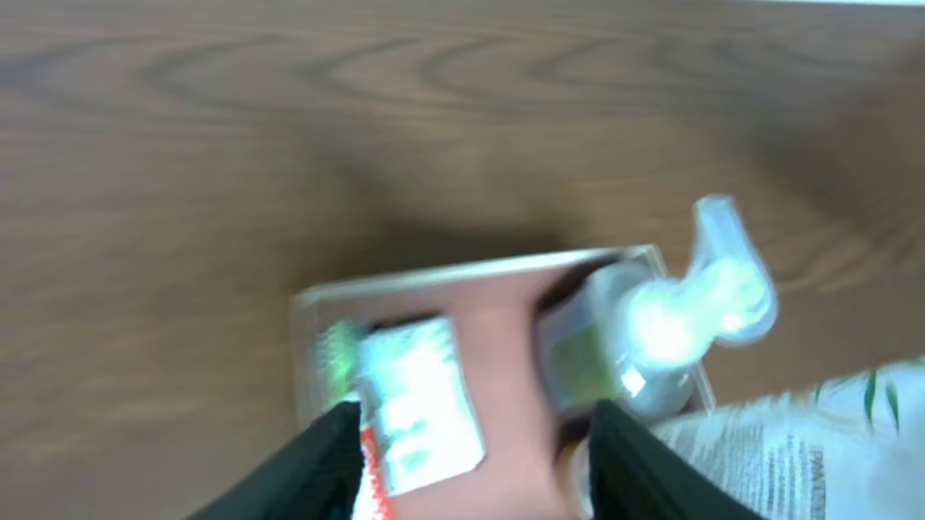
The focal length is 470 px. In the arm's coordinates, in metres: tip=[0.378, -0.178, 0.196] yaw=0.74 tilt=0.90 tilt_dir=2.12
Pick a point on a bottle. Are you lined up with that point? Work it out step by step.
Bottle: pixel (672, 312)
Where the gripper would land if it went straight down: (383, 453)
Gap right in the image: about 0.107 m
Gap up in the image: about 0.054 m
Image right, in the arm's axes = (cos(yaw), sin(yaw)) = (cos(0.74), sin(0.74)) = (0.738, 0.674)
Image up, in the arm's axes = (-sin(yaw), cos(yaw)) = (-0.674, 0.738)
Move = gap right * image right + gap up * image up = 0.107 * (0.738, 0.674) + 0.054 * (-0.674, 0.738) = (0.043, 0.112) m
Goal = tip + move = (0.378, -0.178) + (0.043, 0.112) = (0.421, -0.066) m
Length of the move = sqrt(0.043^2 + 0.112^2) = 0.120 m
Lined up (within 0.02 m)? 0.120 >= 0.02, so no
